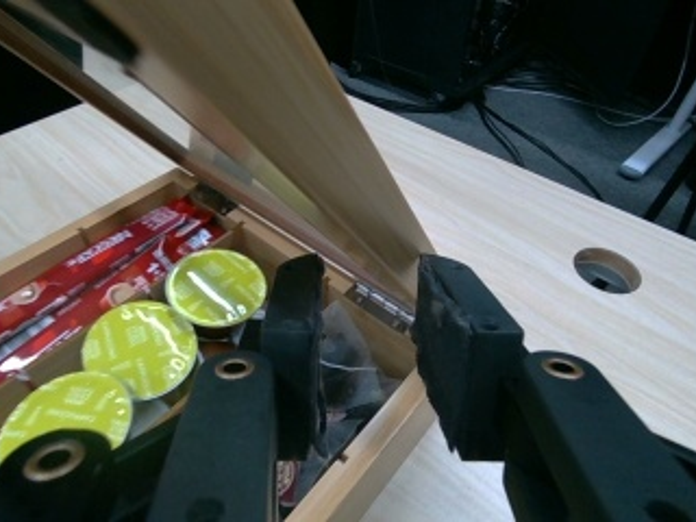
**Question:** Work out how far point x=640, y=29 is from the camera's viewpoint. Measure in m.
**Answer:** Somewhere near 1.426 metres.

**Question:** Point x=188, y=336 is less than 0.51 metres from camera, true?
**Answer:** yes

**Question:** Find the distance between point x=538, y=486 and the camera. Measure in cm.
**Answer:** Looks like 6.5 centimetres.

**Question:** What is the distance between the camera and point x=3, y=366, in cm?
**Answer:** Looks like 21.9 centimetres.

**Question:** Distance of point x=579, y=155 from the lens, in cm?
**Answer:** Around 162.9 centimetres.

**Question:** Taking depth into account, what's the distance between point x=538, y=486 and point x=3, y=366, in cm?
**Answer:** It comes to 24.7 centimetres.

